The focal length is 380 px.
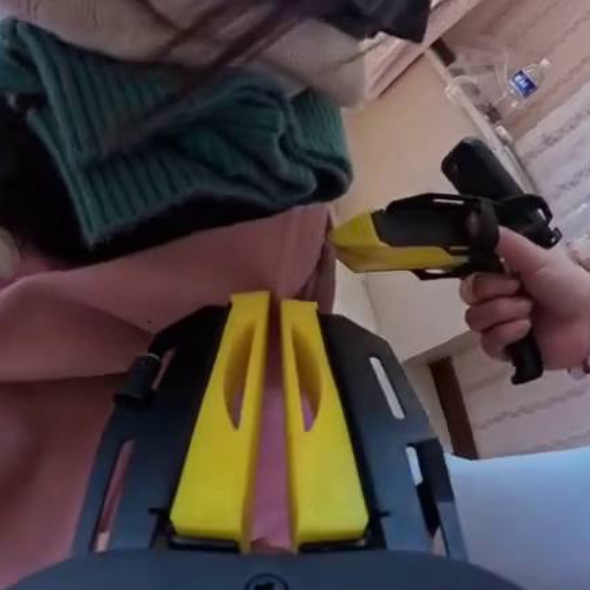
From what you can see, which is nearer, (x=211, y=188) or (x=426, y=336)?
(x=211, y=188)

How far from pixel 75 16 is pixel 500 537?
48.1 centimetres

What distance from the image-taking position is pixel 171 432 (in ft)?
0.25

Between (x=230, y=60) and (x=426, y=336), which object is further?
(x=426, y=336)

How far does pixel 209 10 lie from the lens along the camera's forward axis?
0.15 meters

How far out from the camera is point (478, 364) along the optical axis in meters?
1.21

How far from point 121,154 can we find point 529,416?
1274mm

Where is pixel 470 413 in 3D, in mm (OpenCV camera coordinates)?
(609, 409, 1207)

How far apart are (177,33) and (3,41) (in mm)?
102

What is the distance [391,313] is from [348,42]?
3.717ft

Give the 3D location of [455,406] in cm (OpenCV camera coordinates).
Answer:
(57.2, 39.5, 125.7)

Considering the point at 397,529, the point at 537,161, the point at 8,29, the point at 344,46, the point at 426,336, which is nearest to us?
the point at 397,529

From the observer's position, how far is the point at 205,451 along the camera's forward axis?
7.3cm

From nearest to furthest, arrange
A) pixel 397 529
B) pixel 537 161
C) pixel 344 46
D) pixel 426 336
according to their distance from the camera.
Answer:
pixel 397 529
pixel 344 46
pixel 537 161
pixel 426 336

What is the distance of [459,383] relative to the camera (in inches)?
49.83

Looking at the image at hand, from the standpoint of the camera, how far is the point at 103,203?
18.0cm

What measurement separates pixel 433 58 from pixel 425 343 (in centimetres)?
92.8

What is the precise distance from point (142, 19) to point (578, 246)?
1.01 metres

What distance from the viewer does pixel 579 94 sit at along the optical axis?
31.05 inches

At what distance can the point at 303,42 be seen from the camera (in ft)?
0.61

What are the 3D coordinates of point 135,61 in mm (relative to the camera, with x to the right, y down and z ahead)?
(-82, -122, 166)

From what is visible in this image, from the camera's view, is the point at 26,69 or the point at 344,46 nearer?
the point at 26,69

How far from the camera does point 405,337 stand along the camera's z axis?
122.0cm
